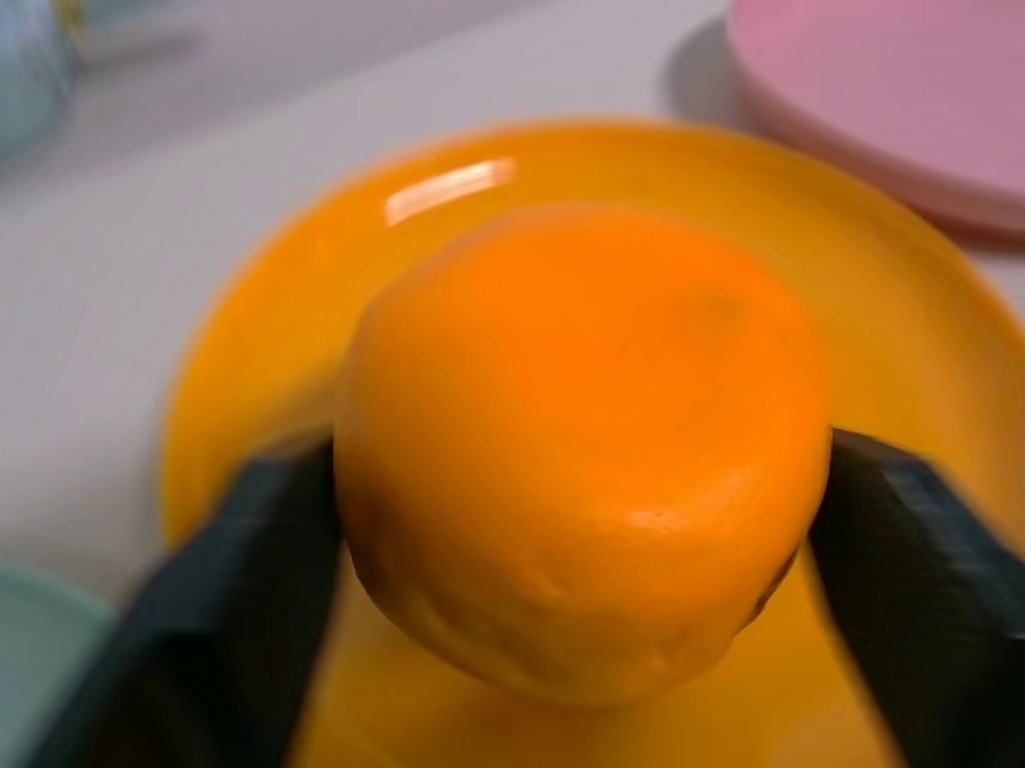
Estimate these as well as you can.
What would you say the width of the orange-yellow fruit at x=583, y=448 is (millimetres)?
About 60 millimetres, judging by the image.
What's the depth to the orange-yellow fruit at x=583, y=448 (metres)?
Maybe 0.068 metres.
